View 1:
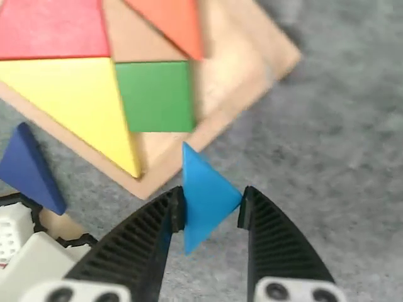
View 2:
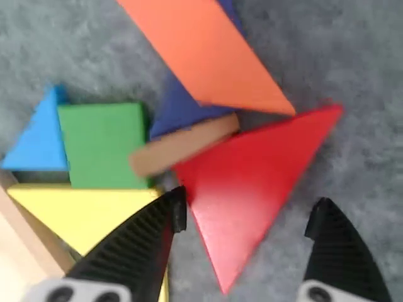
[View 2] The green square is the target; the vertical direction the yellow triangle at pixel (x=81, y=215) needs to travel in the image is up.
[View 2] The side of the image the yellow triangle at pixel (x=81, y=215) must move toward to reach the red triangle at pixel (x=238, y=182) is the right.
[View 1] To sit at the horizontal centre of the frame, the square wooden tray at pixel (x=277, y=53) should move left.
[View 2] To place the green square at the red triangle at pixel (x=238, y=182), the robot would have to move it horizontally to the right in the image.
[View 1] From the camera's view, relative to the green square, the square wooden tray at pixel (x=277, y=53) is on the right.
